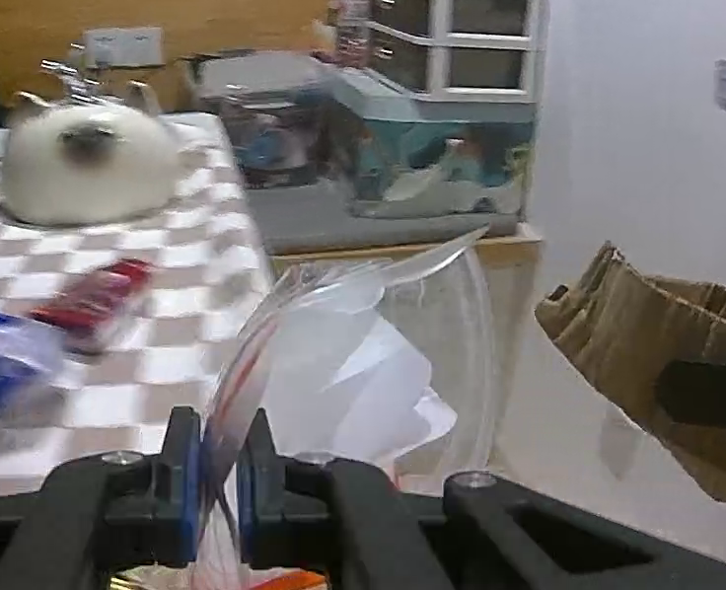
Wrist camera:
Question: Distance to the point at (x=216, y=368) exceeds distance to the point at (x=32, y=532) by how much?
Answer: about 36.1 cm

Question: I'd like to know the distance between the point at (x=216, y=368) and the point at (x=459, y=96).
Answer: about 87.5 cm

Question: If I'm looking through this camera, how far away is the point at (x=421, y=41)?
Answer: about 114.4 cm

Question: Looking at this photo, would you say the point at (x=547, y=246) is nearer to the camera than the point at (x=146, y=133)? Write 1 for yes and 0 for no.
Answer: 0

